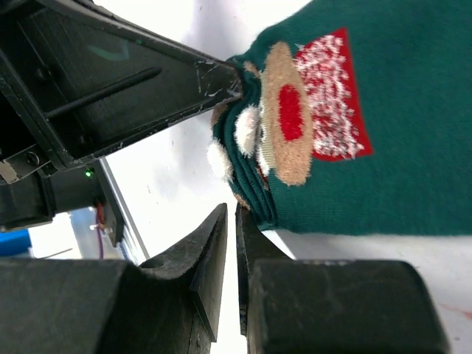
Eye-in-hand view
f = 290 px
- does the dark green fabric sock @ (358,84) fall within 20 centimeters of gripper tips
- yes
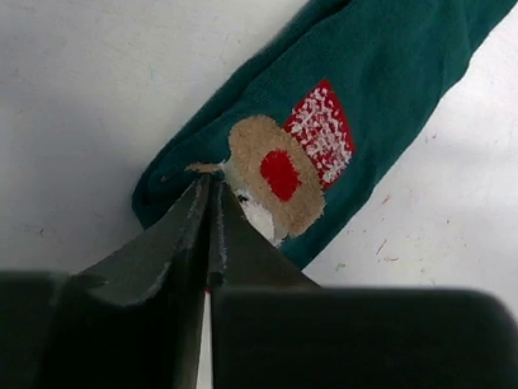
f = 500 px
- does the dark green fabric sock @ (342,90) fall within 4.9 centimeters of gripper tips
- no
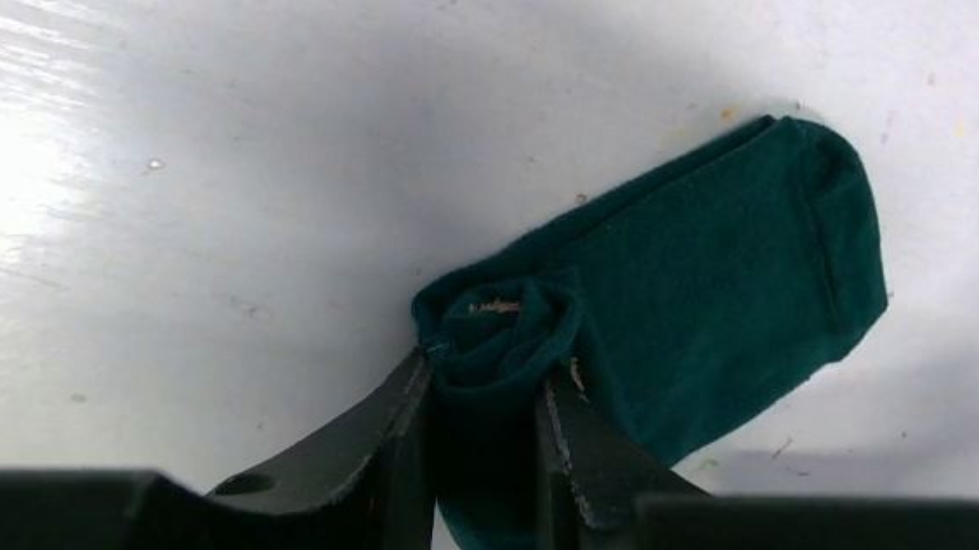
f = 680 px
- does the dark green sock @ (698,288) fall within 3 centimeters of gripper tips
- no
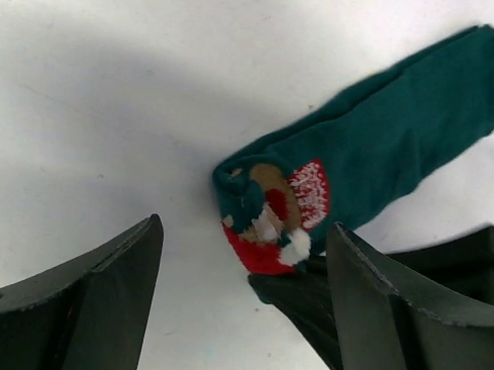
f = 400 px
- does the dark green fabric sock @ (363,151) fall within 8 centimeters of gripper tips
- no
